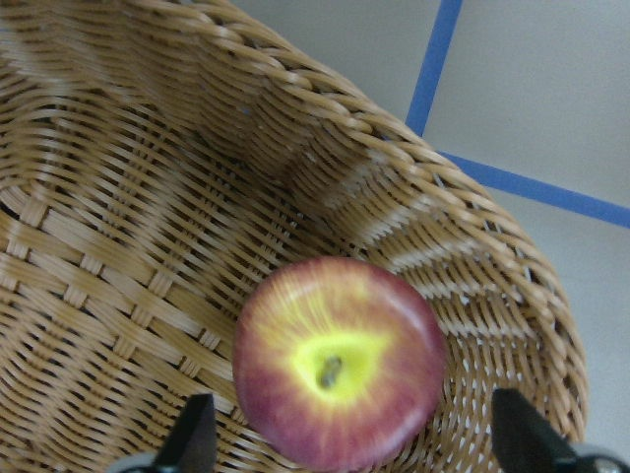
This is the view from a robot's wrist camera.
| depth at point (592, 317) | 24.9cm |
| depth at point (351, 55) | 22.0cm |
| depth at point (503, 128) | 23.1cm |
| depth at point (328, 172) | 18.8cm |
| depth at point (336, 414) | 16.5cm |
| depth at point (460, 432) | 20.5cm |
